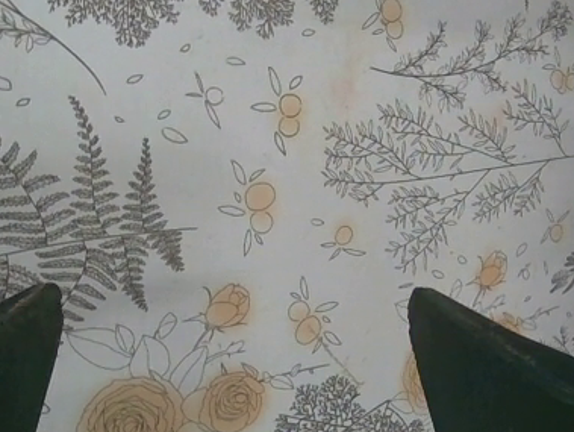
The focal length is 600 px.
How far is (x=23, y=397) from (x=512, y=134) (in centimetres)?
24.8

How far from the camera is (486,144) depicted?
0.283 m

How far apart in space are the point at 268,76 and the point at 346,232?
0.072 m

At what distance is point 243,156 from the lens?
0.730 feet

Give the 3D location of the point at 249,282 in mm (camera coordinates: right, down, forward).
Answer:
(-15, 26, 231)

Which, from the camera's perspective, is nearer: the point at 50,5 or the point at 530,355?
the point at 530,355

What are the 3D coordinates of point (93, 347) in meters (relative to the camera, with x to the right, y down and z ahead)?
(-0.068, 0.046, 0.203)

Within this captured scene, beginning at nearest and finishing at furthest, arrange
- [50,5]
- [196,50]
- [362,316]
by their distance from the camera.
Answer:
1. [50,5]
2. [196,50]
3. [362,316]

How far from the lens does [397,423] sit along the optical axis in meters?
0.279

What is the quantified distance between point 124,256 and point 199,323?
3.9 cm

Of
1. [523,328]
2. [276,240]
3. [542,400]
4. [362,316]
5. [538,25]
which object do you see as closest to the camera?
[542,400]

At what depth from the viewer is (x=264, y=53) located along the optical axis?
221 millimetres

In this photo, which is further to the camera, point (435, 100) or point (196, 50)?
point (435, 100)

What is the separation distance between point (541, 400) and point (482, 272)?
0.698ft

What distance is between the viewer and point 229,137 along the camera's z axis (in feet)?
0.718

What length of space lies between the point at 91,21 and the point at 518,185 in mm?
212

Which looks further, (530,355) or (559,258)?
(559,258)

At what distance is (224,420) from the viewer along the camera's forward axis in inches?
9.16

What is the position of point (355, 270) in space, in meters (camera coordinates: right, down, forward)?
(0.028, 0.023, 0.255)

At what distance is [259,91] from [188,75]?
1.13 inches

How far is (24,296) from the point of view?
0.419 feet

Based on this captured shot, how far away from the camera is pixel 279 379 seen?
243mm

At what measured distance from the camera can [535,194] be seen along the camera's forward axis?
0.304 m
